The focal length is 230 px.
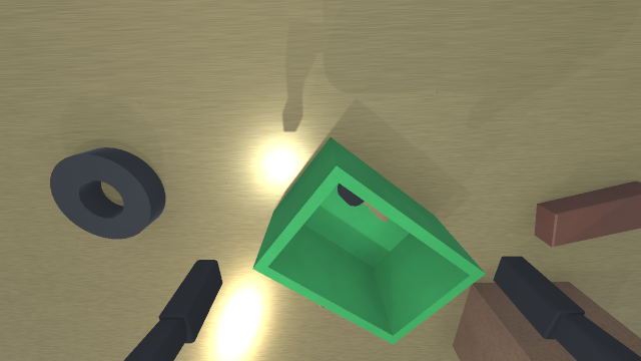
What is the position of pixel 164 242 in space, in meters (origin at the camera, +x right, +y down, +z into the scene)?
(-0.143, 0.057, 0.214)

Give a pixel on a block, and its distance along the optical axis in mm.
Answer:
[589,215], 183 mm

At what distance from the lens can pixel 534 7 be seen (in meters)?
0.147

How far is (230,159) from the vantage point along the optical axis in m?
0.185

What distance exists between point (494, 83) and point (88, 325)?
1.474 ft

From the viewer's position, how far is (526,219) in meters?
0.206

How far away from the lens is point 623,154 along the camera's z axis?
18.4cm

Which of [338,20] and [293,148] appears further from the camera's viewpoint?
[293,148]

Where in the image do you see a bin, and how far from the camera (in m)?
(363,248), 0.214 m

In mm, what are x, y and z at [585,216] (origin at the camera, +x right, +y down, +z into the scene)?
(208, 28, 183)

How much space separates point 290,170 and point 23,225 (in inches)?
9.64

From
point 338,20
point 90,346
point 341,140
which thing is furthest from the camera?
point 90,346

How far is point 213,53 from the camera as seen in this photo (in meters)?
0.156

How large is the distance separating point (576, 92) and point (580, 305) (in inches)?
7.31

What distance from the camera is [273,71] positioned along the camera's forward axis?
161 millimetres

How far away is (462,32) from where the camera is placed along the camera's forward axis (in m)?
0.152

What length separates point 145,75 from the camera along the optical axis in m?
0.161

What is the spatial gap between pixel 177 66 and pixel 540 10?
0.785ft

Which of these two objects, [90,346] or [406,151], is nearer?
[406,151]

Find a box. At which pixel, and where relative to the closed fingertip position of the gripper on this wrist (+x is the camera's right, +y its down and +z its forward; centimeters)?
[514,336], offset (13.8, 8.8, 9.4)
